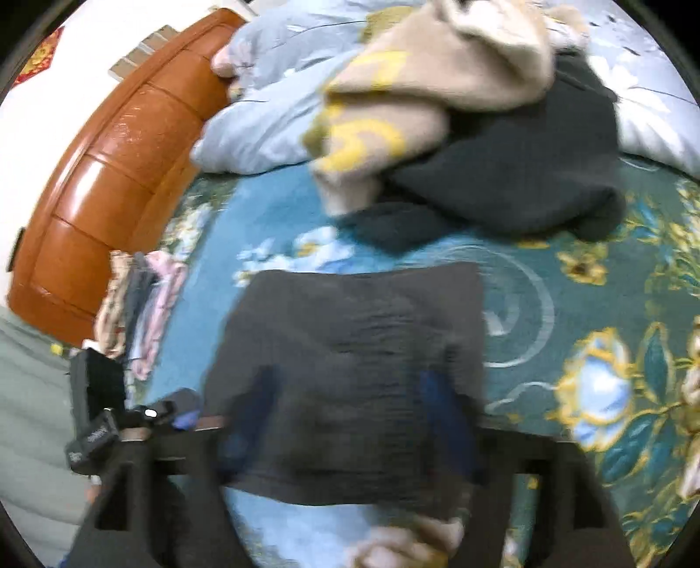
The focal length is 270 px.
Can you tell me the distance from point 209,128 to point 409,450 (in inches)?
28.19

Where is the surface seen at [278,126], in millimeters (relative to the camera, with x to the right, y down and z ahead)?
(-139, -342, 441)

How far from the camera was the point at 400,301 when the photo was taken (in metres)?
0.204

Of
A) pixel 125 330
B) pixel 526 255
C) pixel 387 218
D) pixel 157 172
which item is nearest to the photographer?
pixel 526 255

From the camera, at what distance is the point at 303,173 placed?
0.422 meters

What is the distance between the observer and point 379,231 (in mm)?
243

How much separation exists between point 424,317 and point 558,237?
139 mm

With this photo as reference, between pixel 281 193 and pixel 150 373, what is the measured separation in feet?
1.702

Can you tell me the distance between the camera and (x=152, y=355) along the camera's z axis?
50.8 centimetres

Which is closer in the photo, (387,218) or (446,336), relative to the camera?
(446,336)

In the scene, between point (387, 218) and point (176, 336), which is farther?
point (176, 336)

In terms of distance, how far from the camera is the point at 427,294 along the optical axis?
0.201 meters

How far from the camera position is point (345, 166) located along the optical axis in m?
0.204

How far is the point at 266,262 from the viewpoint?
378 mm

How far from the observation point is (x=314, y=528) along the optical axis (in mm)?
184

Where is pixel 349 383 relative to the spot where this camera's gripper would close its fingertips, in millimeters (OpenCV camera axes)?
(-1, 25, 58)

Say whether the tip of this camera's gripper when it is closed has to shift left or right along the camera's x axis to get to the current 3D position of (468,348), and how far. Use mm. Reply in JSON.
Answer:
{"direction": "right", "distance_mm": 83}

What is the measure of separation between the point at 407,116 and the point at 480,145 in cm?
6.6

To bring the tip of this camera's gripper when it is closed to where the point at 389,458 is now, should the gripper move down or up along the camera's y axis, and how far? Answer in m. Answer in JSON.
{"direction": "down", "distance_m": 0.067}

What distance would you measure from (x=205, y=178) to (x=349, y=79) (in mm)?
820

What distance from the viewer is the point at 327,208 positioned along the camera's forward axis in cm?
29.1

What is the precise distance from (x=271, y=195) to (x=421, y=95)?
34.9cm

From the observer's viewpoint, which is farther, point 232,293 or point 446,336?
point 232,293

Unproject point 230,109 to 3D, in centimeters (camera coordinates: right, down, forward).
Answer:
(-26.9, -43.0, 45.5)

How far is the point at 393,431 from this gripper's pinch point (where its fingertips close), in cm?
6.6

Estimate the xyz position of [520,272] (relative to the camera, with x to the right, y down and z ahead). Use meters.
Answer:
(0.138, -0.021, 0.184)

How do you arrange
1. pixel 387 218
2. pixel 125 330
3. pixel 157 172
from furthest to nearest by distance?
pixel 157 172 > pixel 125 330 > pixel 387 218
